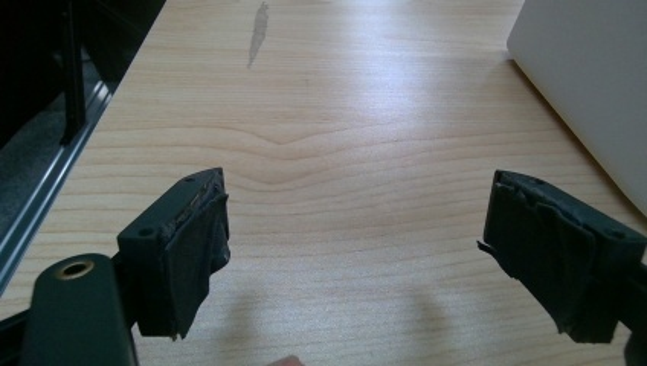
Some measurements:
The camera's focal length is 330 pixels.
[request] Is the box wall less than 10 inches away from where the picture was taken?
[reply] Yes
